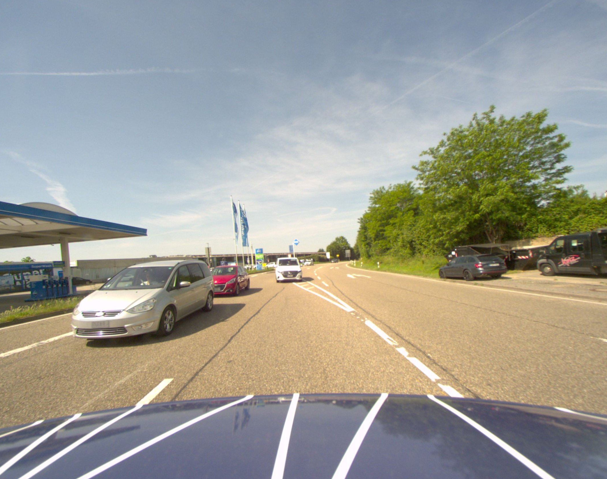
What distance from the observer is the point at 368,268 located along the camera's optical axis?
35457mm

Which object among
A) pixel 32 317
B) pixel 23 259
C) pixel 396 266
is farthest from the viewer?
pixel 23 259

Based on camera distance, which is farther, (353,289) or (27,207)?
(27,207)

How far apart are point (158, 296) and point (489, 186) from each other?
21.1 m

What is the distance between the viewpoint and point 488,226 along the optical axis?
72.8 feet

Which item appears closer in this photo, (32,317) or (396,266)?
(32,317)

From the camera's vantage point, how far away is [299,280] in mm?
19991

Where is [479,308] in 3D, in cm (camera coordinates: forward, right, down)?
(796, 534, 214)

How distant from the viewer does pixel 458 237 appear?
25412mm

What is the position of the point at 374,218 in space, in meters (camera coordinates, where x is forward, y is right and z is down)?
(41.24, 10.86, -3.01)

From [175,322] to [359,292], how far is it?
29.3ft

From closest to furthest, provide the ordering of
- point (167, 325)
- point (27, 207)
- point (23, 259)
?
point (167, 325), point (27, 207), point (23, 259)

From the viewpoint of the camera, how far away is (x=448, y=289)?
12502mm

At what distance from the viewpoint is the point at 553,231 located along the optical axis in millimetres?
19369

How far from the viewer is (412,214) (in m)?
37.2

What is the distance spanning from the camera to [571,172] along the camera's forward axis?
20720mm

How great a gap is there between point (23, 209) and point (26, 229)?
580 cm

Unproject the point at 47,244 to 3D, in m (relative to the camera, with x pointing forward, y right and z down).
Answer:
(24.96, -25.14, 0.56)

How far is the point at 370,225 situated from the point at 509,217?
2092 cm

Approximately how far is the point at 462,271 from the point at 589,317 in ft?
29.4

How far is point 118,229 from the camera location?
21.3 metres

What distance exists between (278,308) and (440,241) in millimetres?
22528

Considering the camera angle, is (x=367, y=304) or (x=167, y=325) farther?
(x=367, y=304)
